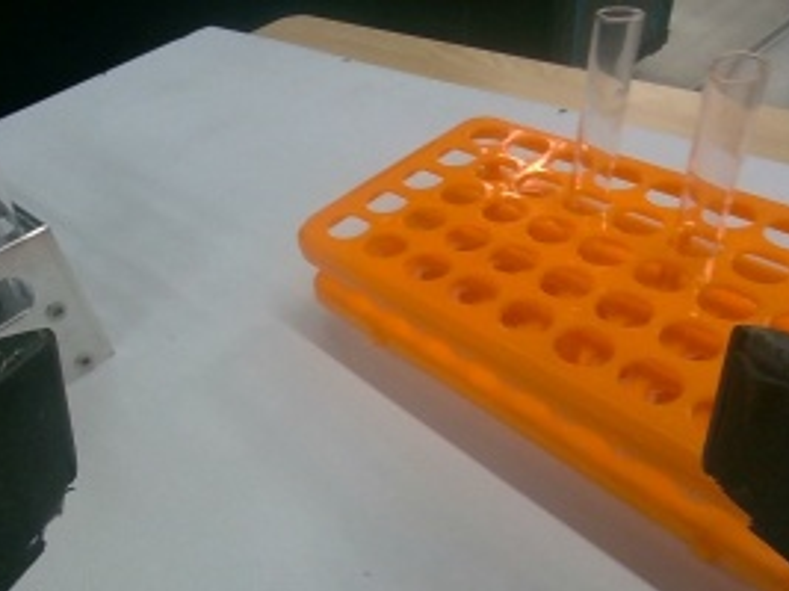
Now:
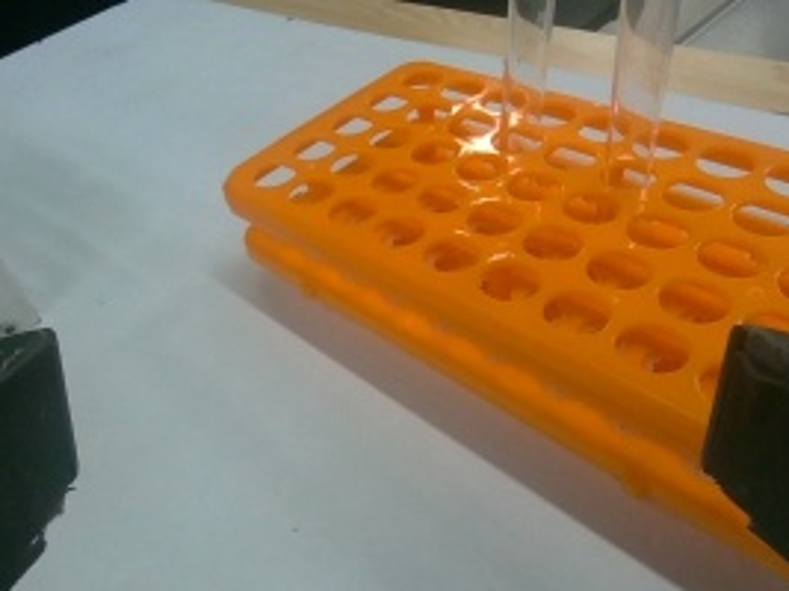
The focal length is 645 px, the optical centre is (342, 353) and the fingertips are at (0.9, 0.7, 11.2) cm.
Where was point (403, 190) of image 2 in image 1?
[473, 247]
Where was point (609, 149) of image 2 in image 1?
[680, 216]
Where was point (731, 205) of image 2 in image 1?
out of view
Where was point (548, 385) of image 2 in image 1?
[616, 446]
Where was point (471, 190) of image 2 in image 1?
[541, 251]
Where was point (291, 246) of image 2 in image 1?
[360, 294]
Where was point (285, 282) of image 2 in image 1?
[353, 328]
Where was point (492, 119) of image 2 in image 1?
[560, 179]
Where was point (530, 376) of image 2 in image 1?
[598, 437]
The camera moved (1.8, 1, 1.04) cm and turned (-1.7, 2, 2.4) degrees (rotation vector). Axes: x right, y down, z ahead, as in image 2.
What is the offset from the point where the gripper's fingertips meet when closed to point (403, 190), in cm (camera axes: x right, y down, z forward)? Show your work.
Match in image 1: (473, 247)
Lens distortion: small
Without the rotation = (473, 247) rotated by (1.7, -2, -2.4) degrees = (445, 223)
Parallax in x = 445 − 403 = 42 px
Pixels from centre = 445 − 342 = 103 px
Depth = (focal length × move right − pixels from centre × move ahead) / parallax = (645 × 1.8 − 103 × 1.04) / 42 = (1161 − 107.12) / 42 = 1053.88 / 42 = 25.1 cm
Right of the camera = (x − centre x) × depth / focal length = (403 − 342) × 25.1 / 645 = 2.4 cm
Down from the camera = (y − centre y) × depth / focal length = (190 − 353) × 25.1 / 645 = -6.3 cm
From the fingertips = (right, down, depth) − fingertips = (2.4, -6.3, 25.1) − (0.9, 0.7, 11.2) = (1.5, -7.0, 13.9) cm
Between the fingers? no
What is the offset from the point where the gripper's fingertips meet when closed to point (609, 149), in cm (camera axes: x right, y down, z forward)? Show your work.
Match in image 1: (680, 216)
Lens distortion: small
Without the rotation = (680, 216) rotated by (1.7, -2, -2.4) degrees = (648, 185)
Parallax in x = 648 − 609 = 39 px
Pixels from centre = 648 − 342 = 306 px
Depth = (focal length × move right − pixels from centre × move ahead) / parallax = (645 × 1.8 − 306 × 1.04) / 39 = (1161 − 318.24) / 39 = 842.76 / 39 = 21.6 cm
Right of the camera = (x − centre x) × depth / focal length = (609 − 342) × 21.6 / 645 = 8.9 cm
Down from the camera = (y − centre y) × depth / focal length = (149 − 353) × 21.6 / 645 = -6.8 cm
From the fingertips = (right, down, depth) − fingertips = (8.9, -6.8, 21.6) − (0.9, 0.7, 11.2) = (8.0, -7.5, 10.4) cm
Between the fingers? no
